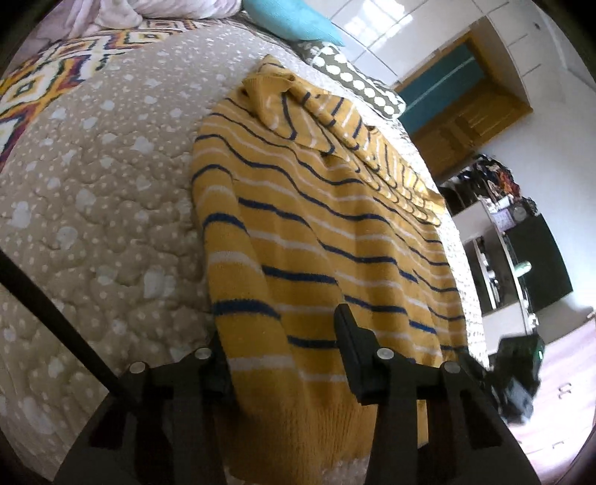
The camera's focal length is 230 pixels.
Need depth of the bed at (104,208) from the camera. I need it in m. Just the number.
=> 0.090
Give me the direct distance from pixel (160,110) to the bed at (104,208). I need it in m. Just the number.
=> 0.108
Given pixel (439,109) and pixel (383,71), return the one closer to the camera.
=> pixel (383,71)
